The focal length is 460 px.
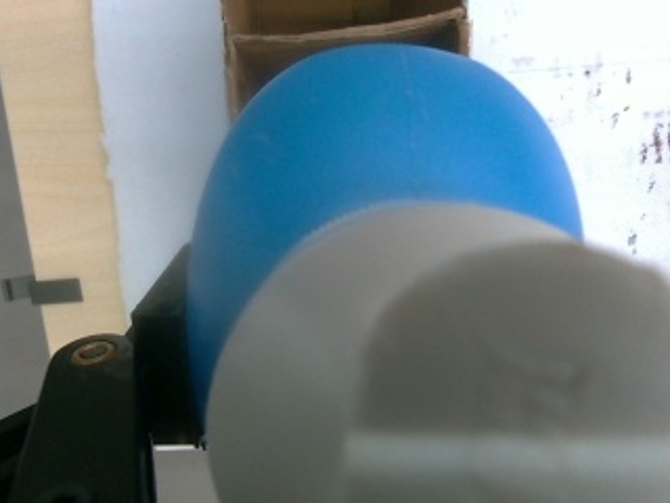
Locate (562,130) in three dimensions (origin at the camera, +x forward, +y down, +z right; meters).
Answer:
(0.361, -0.093, 0.175)

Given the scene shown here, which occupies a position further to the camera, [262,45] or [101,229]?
[101,229]

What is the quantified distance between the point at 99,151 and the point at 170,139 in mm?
61

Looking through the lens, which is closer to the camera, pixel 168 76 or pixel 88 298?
pixel 168 76

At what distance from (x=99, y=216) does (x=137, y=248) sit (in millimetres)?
42

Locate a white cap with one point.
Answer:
[461, 357]

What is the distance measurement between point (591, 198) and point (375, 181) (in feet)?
1.164

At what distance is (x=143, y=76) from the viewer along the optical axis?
345 mm

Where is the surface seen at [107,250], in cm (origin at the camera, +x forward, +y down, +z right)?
(37.6, -0.1, -19.4)

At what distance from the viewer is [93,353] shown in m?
0.082

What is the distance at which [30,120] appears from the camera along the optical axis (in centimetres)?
35.6

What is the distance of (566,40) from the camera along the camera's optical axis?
1.143ft

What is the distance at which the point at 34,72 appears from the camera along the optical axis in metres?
0.348

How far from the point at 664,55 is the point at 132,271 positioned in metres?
0.450

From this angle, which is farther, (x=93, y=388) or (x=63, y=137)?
(x=63, y=137)

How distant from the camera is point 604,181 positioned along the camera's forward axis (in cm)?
36.9

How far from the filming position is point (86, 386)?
7.3cm

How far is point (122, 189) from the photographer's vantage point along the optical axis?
361 millimetres
